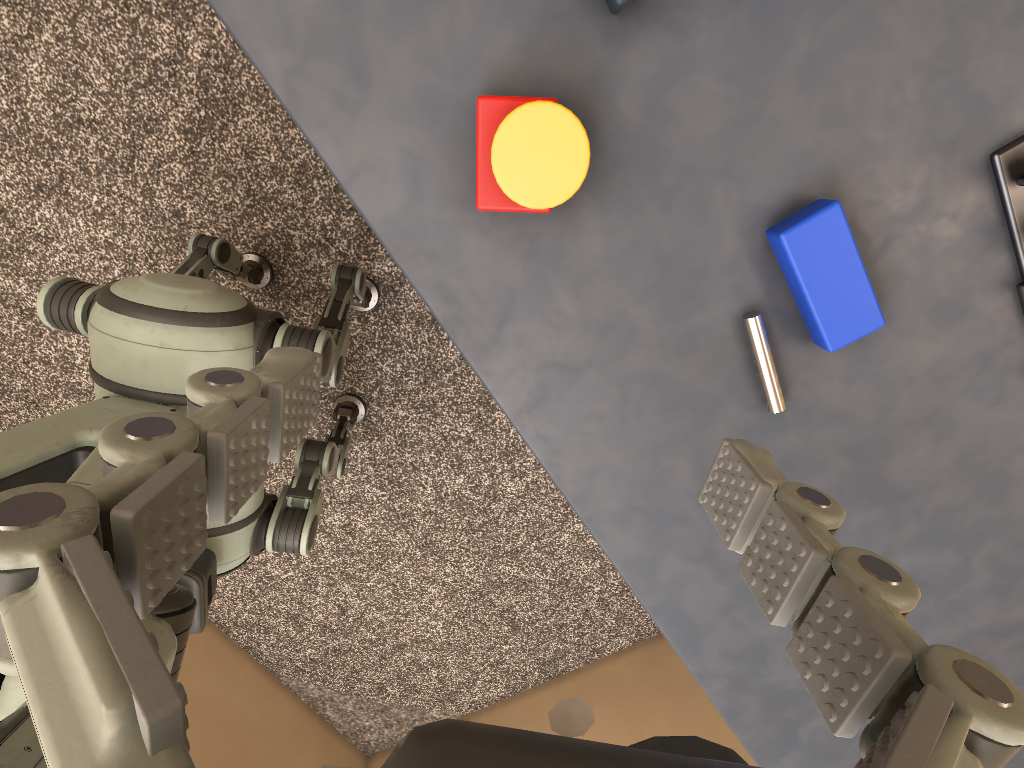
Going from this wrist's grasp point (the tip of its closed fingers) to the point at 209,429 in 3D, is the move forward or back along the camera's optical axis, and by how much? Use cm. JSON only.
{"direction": "back", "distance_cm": 5.1}

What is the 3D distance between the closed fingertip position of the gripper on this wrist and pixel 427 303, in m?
0.33

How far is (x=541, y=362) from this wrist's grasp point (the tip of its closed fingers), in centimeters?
33.2

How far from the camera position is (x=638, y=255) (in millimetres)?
439

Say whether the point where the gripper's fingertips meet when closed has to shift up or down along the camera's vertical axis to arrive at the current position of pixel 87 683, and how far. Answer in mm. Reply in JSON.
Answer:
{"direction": "down", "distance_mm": 19}

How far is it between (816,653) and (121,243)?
1.66 metres

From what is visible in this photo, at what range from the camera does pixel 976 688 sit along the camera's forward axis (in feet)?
0.26

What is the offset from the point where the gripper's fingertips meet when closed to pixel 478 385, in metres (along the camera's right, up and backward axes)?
(-0.098, 0.009, -1.298)

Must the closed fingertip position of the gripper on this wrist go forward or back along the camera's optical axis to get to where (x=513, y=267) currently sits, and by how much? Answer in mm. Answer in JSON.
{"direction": "forward", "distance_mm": 295}

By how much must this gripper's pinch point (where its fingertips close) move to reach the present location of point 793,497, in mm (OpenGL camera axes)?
(65, -14, 27)

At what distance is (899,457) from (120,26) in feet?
5.39

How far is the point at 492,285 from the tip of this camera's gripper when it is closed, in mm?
319

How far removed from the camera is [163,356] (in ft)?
2.44

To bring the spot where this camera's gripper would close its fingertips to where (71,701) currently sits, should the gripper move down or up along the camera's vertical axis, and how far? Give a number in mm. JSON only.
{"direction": "down", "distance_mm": 22}

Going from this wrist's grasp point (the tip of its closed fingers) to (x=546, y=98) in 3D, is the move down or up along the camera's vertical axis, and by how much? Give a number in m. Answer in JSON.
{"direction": "up", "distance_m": 0.220}

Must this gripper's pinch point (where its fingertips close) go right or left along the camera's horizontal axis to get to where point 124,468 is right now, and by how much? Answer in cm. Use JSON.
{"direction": "left", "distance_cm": 6.7}

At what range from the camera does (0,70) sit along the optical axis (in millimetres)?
1162

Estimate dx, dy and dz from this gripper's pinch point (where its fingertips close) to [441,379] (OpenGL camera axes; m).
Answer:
(-0.202, 0.026, -1.292)

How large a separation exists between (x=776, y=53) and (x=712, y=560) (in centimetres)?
48.2

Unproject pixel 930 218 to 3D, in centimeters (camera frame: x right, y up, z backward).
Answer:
(34.8, 13.8, -42.3)
